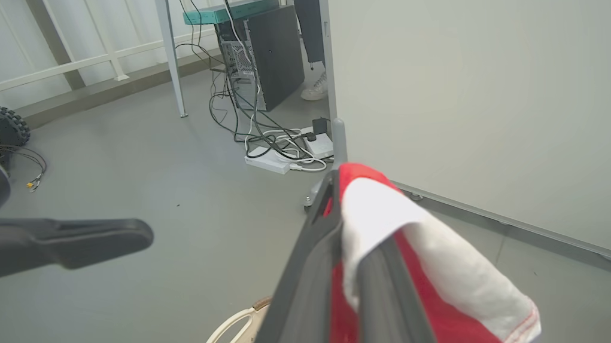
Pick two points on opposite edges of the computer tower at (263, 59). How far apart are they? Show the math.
True size ~ 47.0 cm
Edge pixels: (254, 14), (273, 108)
Size in pixels = sqrt((273 - 254)**2 + (108 - 14)**2) = 96 px
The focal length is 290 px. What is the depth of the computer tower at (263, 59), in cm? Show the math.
Distance from the camera = focal length * true size / size in pixels = 290 * 47.0 / 96 = 142.0 cm
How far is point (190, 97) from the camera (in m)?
1.848
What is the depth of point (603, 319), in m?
0.569
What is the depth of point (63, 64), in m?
1.848
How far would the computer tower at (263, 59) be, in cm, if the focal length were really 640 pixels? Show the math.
Distance from the camera = focal length * true size / size in pixels = 640 * 47.0 / 96 = 313.3 cm
